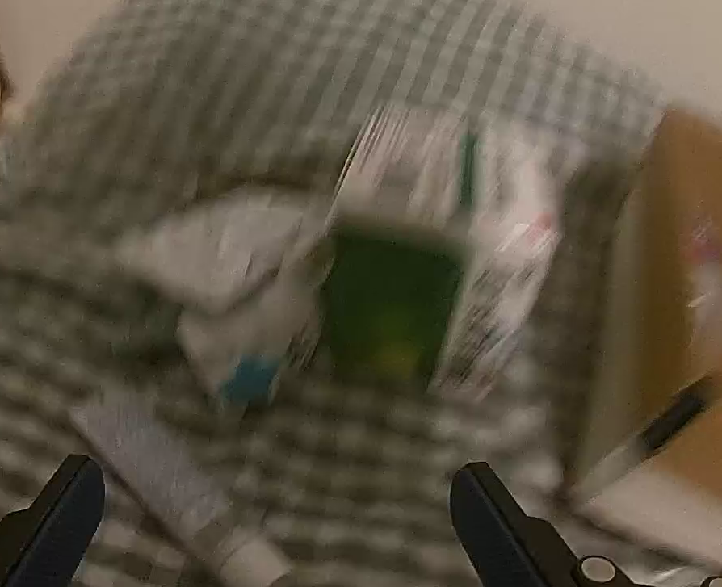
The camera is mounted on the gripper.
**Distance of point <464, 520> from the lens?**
Its depth is about 99 millimetres.

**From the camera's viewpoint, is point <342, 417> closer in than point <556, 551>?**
no

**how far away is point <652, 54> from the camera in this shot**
The camera is 331 millimetres from point <652, 54>.

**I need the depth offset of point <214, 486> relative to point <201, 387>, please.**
Estimated -45 millimetres.

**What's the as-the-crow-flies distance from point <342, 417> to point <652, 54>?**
Close to 383 millimetres.

